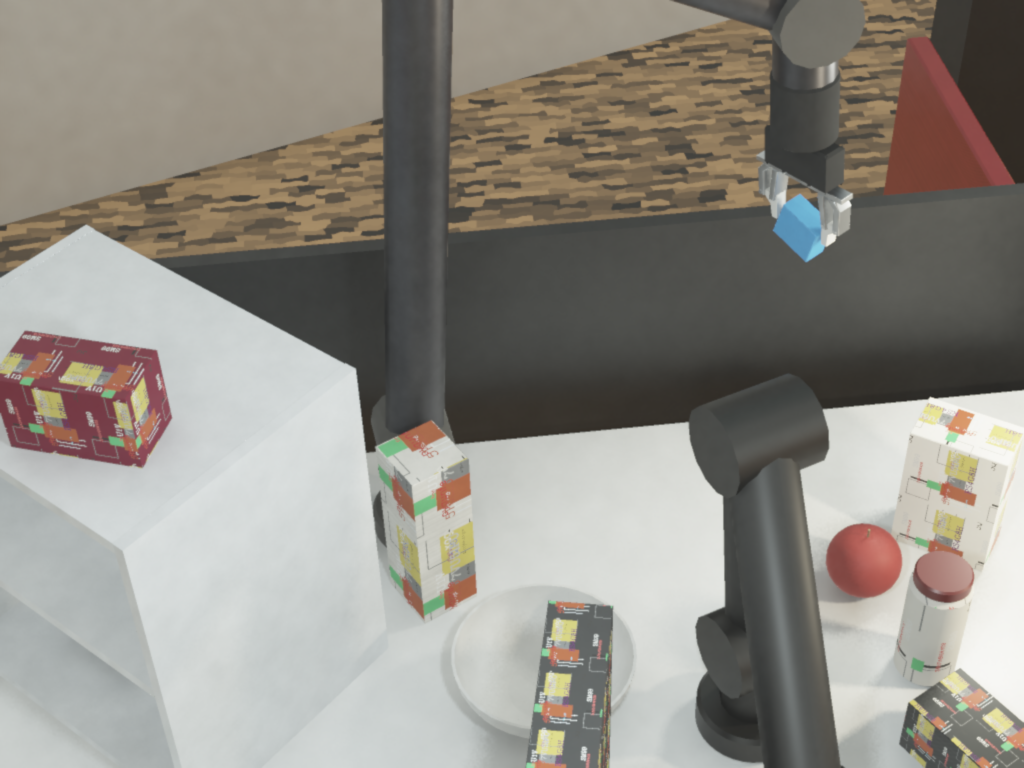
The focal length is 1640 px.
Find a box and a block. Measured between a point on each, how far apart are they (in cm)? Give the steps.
Box: at (956, 482), depth ≈ 168.0 cm
Block: at (800, 227), depth ≈ 163.5 cm
Difference in the image plane ≈ 30.8 cm
Depth difference = 168.0 - 163.5 = 4.5 cm
Straight-line distance = √(difference in the image plane² + depth difference²) = √(30.8² + 4.5²) = 31.1 cm
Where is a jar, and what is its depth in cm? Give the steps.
Location: (934, 617)
Opposite edges: (903, 612), (965, 624)
Size in pixels = √((965 - 903)² + (624 - 612)²) = 63 px
Physical size ≈ 5.8 cm
Distance = focal length × physical size / size in pixels = 1640 × 5.8 / 63 = 151.0 cm
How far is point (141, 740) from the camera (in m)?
1.589
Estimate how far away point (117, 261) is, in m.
1.554
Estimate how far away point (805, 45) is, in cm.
146.0
